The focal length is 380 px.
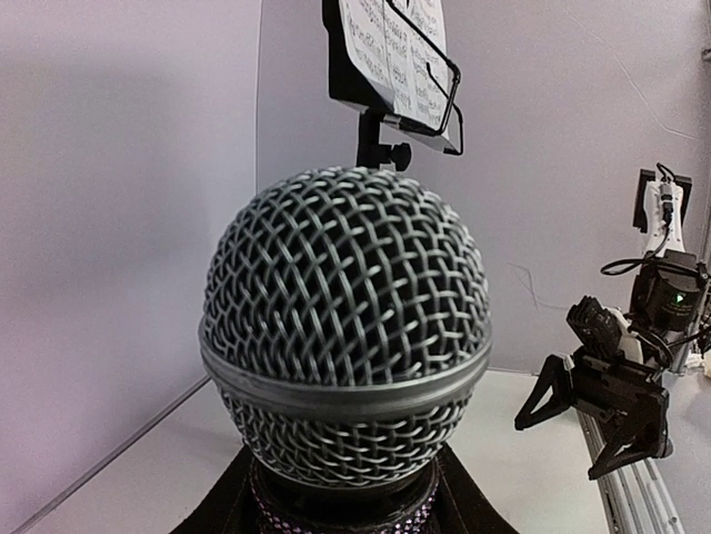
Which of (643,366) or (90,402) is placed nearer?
(643,366)

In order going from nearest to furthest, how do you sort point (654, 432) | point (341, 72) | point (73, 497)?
1. point (341, 72)
2. point (654, 432)
3. point (73, 497)

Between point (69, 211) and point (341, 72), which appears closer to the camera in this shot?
point (341, 72)

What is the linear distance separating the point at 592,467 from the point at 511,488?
26.8 cm

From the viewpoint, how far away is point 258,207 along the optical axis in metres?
0.06

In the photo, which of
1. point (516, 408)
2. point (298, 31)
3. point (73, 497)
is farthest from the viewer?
point (298, 31)

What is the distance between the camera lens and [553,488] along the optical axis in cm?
41.8

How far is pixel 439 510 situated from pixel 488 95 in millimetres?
758

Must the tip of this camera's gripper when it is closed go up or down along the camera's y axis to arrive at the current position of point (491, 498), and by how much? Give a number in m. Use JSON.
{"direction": "down", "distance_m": 0.270}

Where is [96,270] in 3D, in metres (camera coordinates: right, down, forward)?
(-0.352, 0.014, 0.458)

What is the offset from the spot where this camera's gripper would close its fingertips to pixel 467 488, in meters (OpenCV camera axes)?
(0.024, -0.009, -0.031)

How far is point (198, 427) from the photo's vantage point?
0.56 m

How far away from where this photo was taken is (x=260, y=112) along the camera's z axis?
0.81 metres

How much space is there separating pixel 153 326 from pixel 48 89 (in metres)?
0.41

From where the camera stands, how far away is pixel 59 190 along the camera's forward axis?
1.258 ft

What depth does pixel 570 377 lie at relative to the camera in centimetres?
32.8

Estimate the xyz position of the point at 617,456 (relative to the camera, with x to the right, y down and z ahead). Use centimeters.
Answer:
(22.0, 15.8, 22.2)

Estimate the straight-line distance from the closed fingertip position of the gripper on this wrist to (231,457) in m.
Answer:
0.50

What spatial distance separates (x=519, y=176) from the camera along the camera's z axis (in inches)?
27.10

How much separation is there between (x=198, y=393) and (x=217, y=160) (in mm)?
451

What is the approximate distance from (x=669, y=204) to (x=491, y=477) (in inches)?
18.42

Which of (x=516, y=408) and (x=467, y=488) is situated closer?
(x=467, y=488)

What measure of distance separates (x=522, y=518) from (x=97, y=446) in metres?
0.62

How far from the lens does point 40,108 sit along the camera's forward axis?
33.2 cm

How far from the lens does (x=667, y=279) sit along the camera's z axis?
0.842ft

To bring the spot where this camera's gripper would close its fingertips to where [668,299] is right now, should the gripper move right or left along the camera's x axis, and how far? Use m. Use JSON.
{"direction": "right", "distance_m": 0.296}

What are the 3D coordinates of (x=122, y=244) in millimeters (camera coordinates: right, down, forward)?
(-335, -25, 504)
